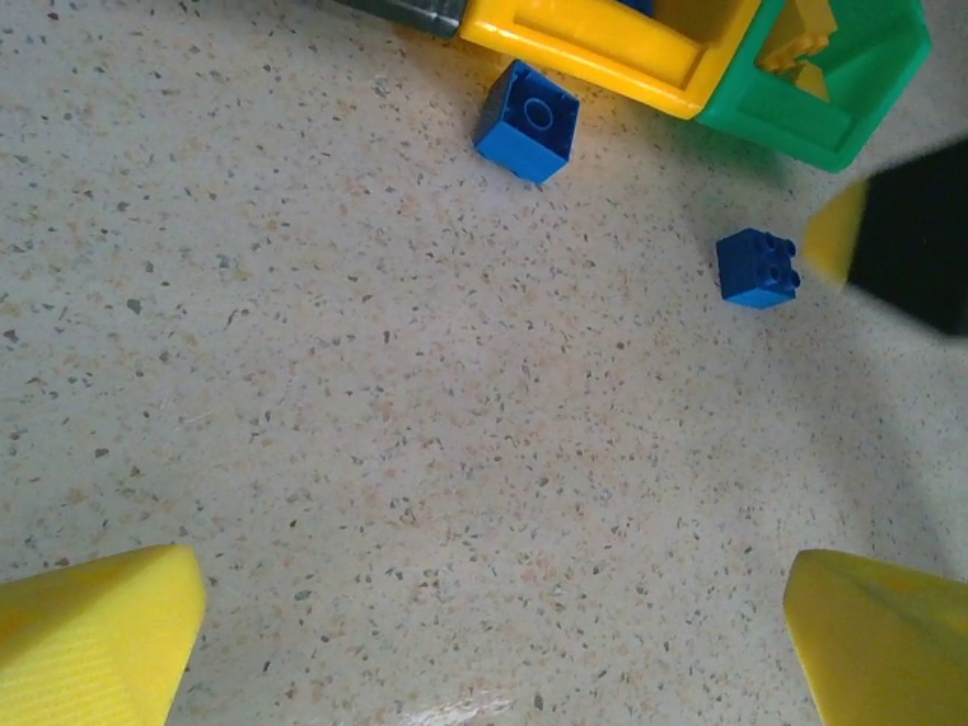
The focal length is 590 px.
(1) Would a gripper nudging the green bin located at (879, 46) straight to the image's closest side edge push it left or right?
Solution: right
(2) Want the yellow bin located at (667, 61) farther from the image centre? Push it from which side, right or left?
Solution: left
